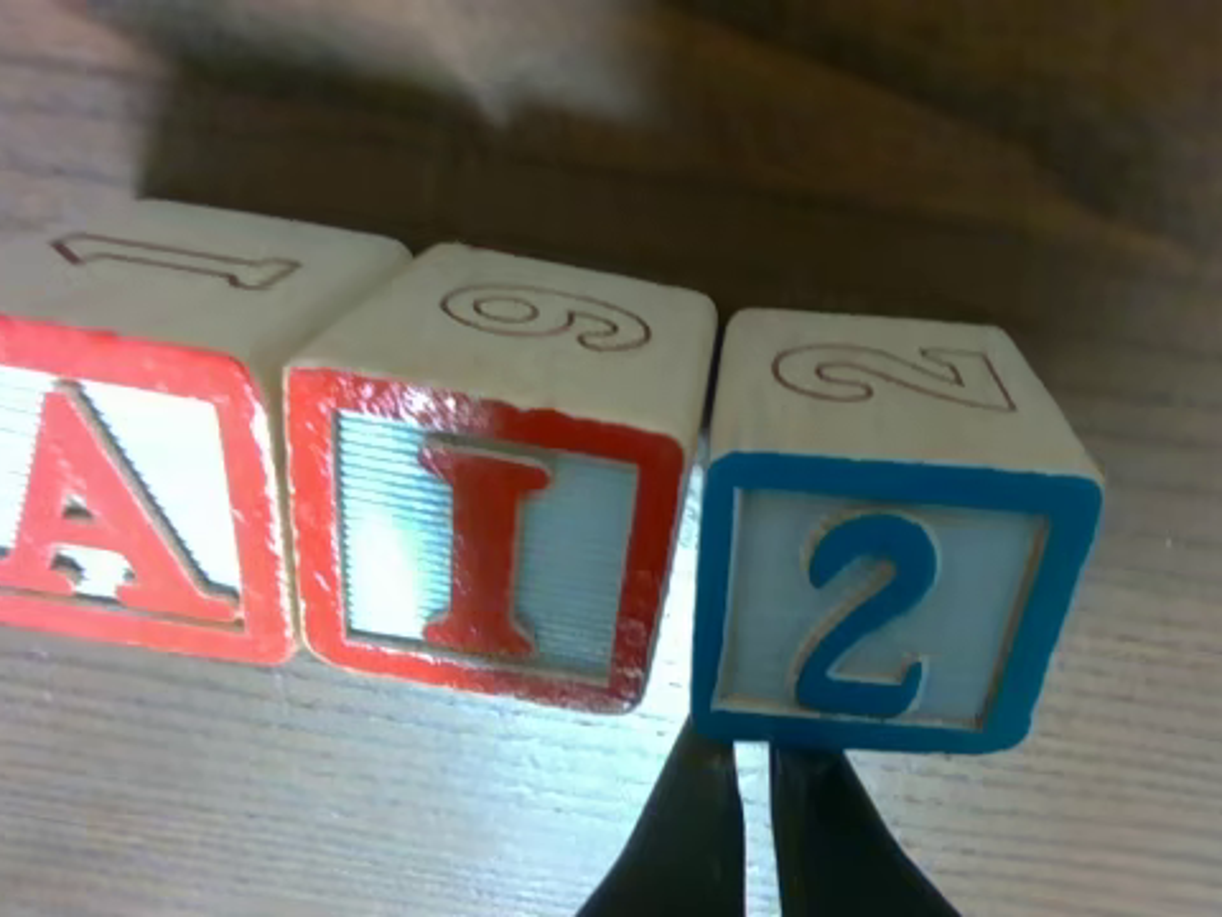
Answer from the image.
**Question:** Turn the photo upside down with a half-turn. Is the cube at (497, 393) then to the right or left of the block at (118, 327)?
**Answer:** left

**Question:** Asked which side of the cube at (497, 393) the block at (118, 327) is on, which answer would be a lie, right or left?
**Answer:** right

